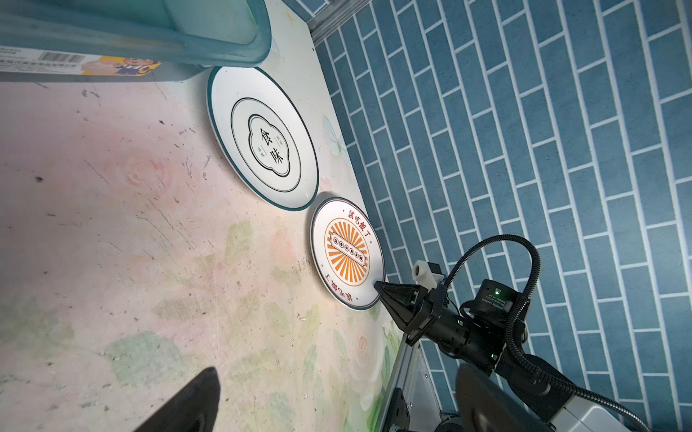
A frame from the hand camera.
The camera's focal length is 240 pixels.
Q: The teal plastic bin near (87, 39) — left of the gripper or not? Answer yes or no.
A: yes
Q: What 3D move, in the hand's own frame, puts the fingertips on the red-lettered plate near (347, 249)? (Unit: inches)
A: right: 0.6 in, then down: 5.3 in, then forward: 12.2 in
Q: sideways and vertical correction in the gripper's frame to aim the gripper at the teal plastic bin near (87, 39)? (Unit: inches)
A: left: 4.3 in, then up: 4.3 in
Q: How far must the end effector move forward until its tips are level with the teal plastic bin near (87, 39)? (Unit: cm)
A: ~6.7 cm
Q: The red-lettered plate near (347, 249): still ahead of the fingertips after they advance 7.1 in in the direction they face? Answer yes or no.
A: yes
